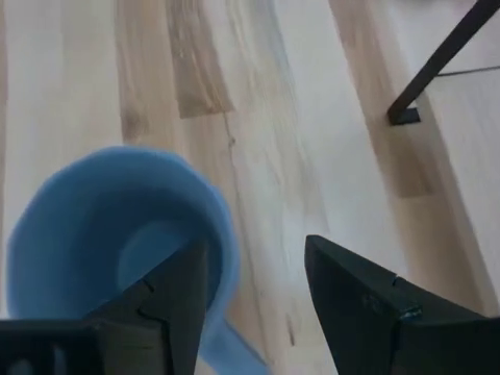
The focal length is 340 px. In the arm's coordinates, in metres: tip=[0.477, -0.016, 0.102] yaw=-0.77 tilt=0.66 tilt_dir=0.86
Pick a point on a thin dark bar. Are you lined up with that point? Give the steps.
Thin dark bar: pixel (469, 20)
Spot straight below the gripper: (249, 270)
Error right in the picture: about 0.101 m
Error up in the picture: about 0.105 m
Picture right, in the arm's axes = (cos(yaw), sin(yaw)) = (cos(-0.77), sin(-0.77)) = (0.718, -0.696)
Picture up, in the arm's axes = (-sin(yaw), cos(yaw)) = (0.696, 0.718)
Move = error right * picture right + error up * picture up = 0.101 * (0.718, -0.696) + 0.105 * (0.696, 0.718) = (0.146, 0.005) m
Goal = tip + move = (0.477, -0.016) + (0.146, 0.005) = (0.623, -0.011) m
Distance to move = sqrt(0.146^2 + 0.005^2) = 0.146 m
Lined up (within 0.02 m)? 0.146 >= 0.02, so no
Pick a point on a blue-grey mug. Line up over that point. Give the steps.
Blue-grey mug: pixel (126, 204)
Spot straight below the gripper: (249, 270)
Error right in the picture: about -0.067 m
Error up in the picture: about 0.031 m
Picture right, in the arm's axes = (cos(yaw), sin(yaw)) = (cos(-0.77), sin(-0.77)) = (0.718, -0.696)
Picture up, in the arm's axes = (-sin(yaw), cos(yaw)) = (0.696, 0.718)
Move = error right * picture right + error up * picture up = -0.067 * (0.718, -0.696) + 0.031 * (0.696, 0.718) = (-0.027, 0.069) m
Goal = tip + move = (0.477, -0.016) + (-0.027, 0.069) = (0.450, 0.053) m
Distance to move = sqrt((-0.027)^2 + 0.069^2) = 0.074 m
Already lined up (within 0.02 m)? 0.074 >= 0.02, so no
